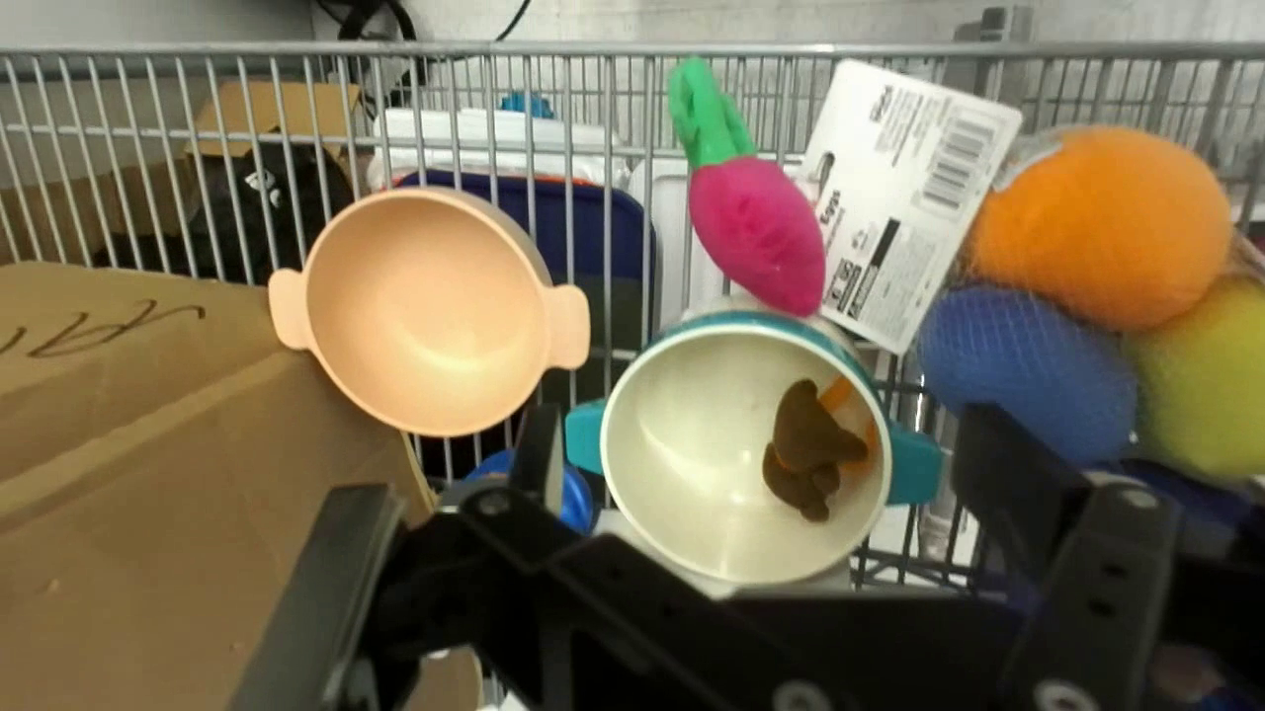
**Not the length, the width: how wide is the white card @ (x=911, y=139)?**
about 74 mm

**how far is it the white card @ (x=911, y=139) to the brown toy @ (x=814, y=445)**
about 136 mm

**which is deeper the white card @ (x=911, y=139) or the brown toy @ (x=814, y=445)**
the brown toy

